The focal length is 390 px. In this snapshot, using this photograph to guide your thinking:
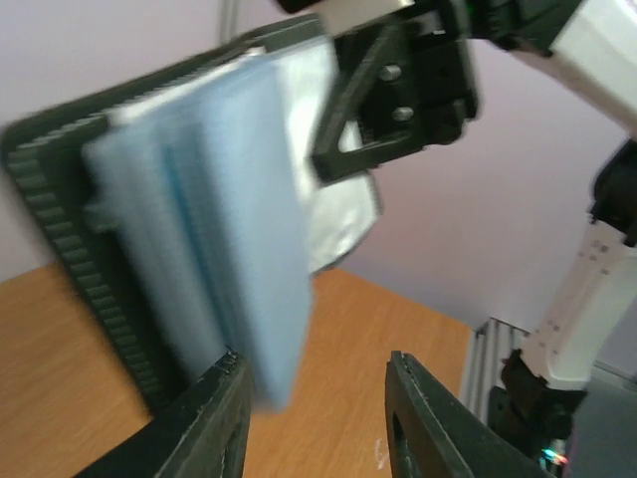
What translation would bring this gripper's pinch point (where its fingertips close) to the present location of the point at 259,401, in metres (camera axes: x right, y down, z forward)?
(-0.016, 0.011, 0.009)

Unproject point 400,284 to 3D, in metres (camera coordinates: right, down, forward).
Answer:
(0.189, 0.107, 0.864)

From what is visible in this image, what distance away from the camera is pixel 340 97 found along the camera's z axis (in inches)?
6.46

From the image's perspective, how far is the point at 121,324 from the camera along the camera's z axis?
0.270ft

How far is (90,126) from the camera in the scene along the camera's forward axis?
0.070m

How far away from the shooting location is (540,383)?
45.2cm

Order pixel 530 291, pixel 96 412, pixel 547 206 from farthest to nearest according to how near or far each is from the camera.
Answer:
pixel 530 291, pixel 547 206, pixel 96 412

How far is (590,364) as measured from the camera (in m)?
0.433

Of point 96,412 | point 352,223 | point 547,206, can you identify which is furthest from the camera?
point 547,206

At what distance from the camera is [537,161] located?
68.3 cm

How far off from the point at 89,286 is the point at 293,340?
59 millimetres

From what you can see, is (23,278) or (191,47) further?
(191,47)

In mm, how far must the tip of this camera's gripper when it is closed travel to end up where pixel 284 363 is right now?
16

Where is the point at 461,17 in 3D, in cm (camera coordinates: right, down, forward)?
(6.9, -10.4, 18.3)

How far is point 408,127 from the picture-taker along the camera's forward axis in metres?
0.195

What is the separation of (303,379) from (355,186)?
1.487 feet

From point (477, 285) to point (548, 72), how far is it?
57.5 centimetres

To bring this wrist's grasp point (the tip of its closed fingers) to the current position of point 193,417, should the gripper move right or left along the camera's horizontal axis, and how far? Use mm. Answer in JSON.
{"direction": "left", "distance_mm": 21}

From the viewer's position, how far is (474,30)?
255 millimetres

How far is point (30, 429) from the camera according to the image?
42.5cm

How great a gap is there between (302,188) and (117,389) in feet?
1.531

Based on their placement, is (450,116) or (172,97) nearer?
(172,97)

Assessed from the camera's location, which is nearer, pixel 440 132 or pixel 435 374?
pixel 440 132

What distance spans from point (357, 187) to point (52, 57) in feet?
1.963

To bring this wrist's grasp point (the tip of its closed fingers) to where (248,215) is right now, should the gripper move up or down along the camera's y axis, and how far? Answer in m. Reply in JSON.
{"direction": "up", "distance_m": 0.038}

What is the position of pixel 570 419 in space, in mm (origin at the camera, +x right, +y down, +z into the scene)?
(303, 217, 457)

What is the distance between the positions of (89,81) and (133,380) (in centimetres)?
68.0
